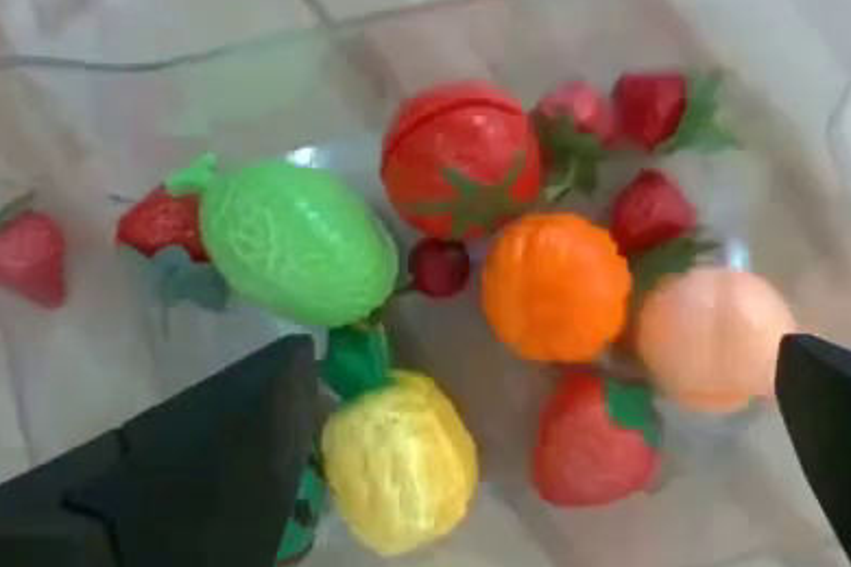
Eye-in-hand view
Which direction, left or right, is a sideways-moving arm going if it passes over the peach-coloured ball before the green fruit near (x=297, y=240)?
Left

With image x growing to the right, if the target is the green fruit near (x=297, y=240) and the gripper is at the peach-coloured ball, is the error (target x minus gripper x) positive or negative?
Negative

